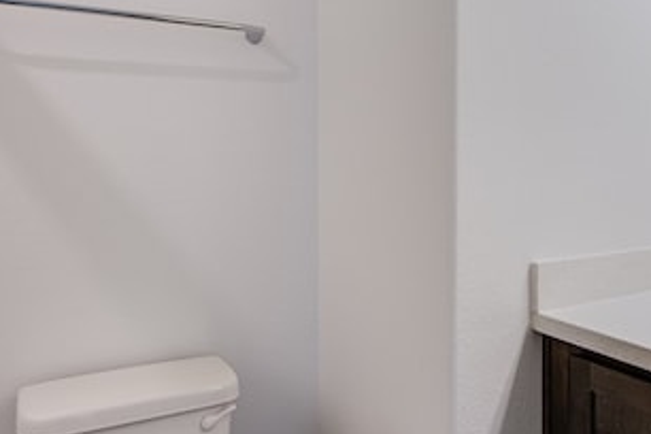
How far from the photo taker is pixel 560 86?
1.24 m

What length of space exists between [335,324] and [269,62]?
67 centimetres

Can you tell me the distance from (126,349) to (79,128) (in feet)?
1.63

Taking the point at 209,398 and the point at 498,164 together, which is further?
the point at 209,398

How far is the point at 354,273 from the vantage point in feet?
5.11

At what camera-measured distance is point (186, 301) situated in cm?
161

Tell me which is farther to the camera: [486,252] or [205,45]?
[205,45]

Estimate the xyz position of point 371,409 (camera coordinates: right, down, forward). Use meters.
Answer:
(0.11, 0.43, 1.51)

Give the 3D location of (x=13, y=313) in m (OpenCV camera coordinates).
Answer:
(-0.61, 0.18, 1.47)

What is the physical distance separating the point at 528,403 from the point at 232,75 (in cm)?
100

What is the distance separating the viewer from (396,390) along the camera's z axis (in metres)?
1.40

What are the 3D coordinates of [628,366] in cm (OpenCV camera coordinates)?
(53, 26, 108)

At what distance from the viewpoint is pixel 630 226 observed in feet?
4.50

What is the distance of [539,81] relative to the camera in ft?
3.99

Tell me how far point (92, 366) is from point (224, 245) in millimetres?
366

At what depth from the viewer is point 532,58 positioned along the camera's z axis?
3.95 feet

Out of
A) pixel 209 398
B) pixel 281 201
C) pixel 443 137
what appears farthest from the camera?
pixel 281 201

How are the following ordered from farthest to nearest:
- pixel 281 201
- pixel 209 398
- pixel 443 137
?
pixel 281 201
pixel 209 398
pixel 443 137

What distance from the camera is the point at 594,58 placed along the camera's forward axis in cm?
127

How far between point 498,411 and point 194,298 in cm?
76

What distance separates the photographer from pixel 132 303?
1566mm

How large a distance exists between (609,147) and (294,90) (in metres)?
0.79
